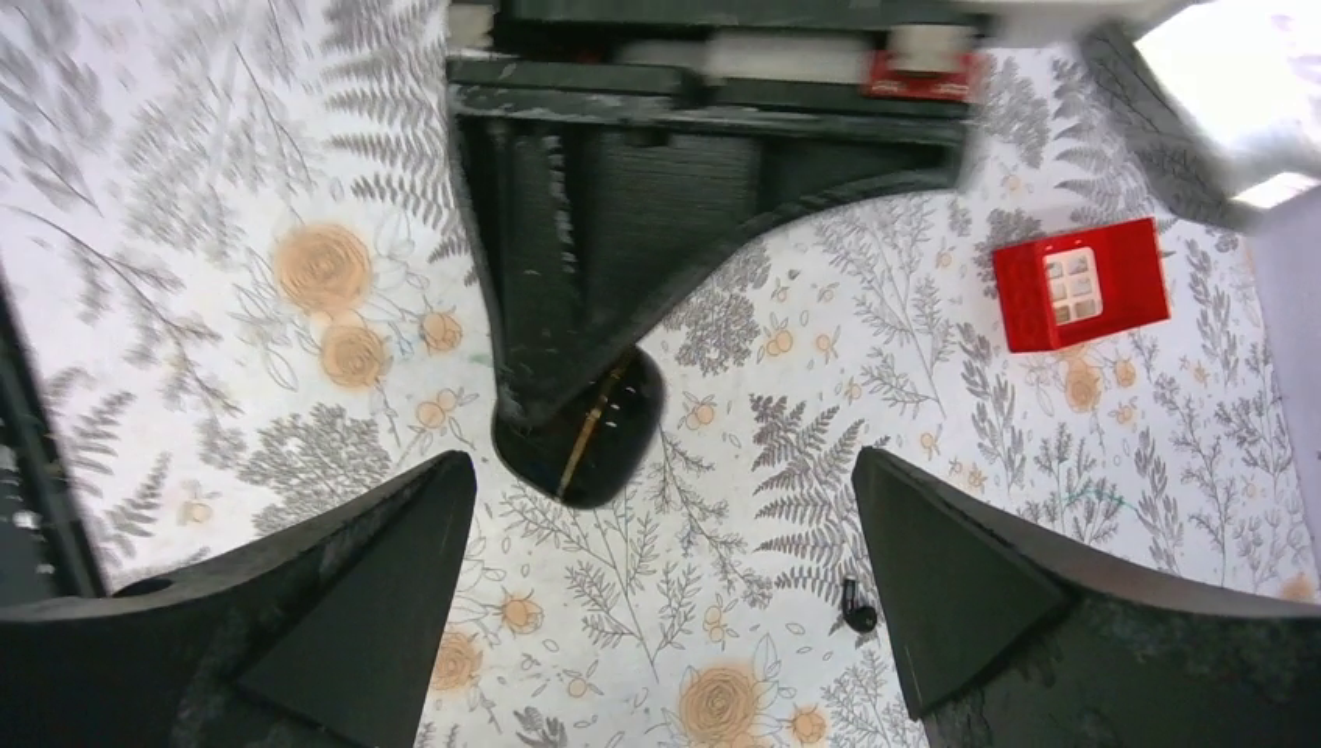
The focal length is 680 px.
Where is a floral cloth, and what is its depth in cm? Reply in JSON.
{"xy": [236, 257], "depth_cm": 28.9}
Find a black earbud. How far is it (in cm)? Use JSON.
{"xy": [860, 614], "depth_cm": 36.9}
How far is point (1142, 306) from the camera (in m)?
0.418
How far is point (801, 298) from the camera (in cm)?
37.0
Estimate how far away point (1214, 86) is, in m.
0.106
